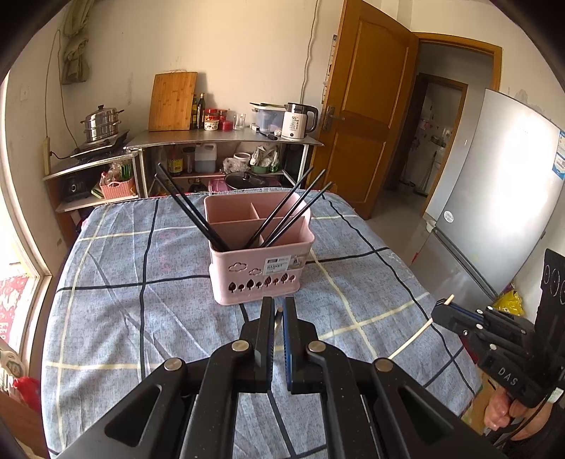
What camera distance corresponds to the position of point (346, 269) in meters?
0.43

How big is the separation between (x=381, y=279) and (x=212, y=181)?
1.39 metres

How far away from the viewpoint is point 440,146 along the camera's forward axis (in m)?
2.74

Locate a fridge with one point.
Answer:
[494, 211]

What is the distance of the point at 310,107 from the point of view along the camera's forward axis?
3.620 ft

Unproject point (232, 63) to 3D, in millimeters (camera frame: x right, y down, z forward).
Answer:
(-337, -1294, 1093)

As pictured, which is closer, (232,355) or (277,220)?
(232,355)

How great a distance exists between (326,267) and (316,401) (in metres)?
0.26

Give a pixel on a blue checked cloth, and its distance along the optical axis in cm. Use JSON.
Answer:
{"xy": [141, 300], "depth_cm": 29.4}

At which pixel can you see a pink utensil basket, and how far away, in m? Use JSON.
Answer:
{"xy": [257, 268], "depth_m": 0.302}

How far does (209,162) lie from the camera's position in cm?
141.0

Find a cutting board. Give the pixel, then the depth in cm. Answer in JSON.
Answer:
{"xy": [173, 100], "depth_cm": 109.3}

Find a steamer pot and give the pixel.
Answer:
[100, 123]

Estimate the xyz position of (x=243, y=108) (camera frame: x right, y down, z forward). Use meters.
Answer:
(-0.273, -1.023, 1.354)

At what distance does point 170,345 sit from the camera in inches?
9.93

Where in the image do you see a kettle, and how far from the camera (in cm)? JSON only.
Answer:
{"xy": [298, 121], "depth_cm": 113.6}

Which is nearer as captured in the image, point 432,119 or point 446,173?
point 446,173

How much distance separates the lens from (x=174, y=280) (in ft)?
1.11

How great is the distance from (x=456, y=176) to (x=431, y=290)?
200.6 centimetres

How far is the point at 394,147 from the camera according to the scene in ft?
5.21

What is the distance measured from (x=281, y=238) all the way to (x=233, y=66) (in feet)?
4.99

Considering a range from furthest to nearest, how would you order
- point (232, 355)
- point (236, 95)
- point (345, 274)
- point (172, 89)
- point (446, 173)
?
point (446, 173)
point (236, 95)
point (172, 89)
point (345, 274)
point (232, 355)

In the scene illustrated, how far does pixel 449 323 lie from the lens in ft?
0.45
